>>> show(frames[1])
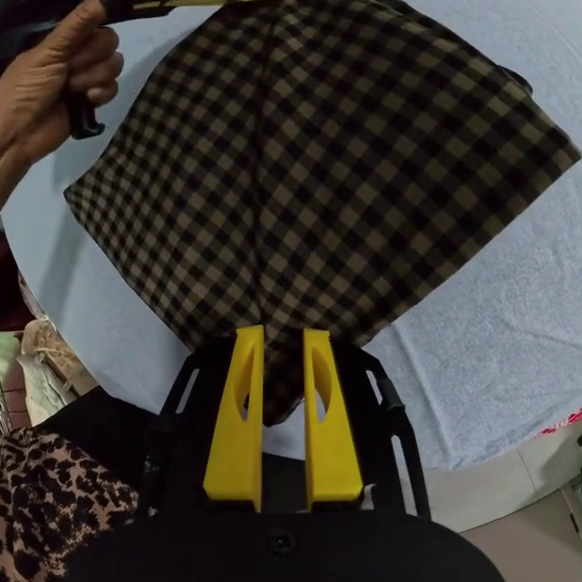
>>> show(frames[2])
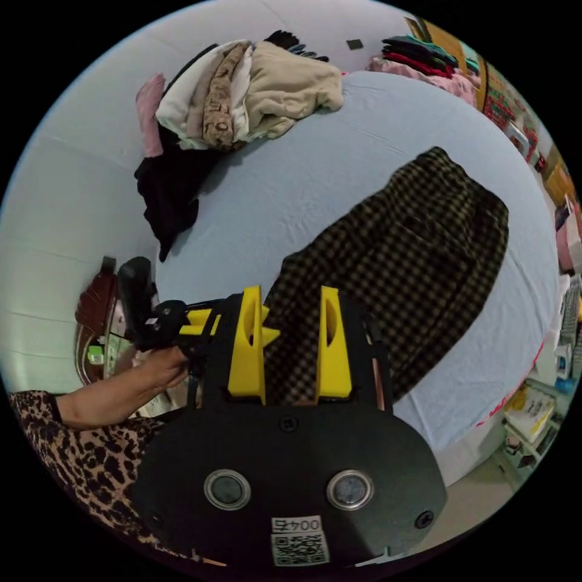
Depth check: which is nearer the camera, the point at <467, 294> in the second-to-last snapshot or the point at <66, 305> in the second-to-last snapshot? The point at <467, 294> in the second-to-last snapshot.
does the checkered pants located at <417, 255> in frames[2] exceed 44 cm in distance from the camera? No.
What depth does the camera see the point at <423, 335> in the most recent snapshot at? 18.2 cm.
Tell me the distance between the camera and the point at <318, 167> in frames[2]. 29.3 cm.
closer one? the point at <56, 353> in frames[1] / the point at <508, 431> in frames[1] The point at <508, 431> in frames[1].
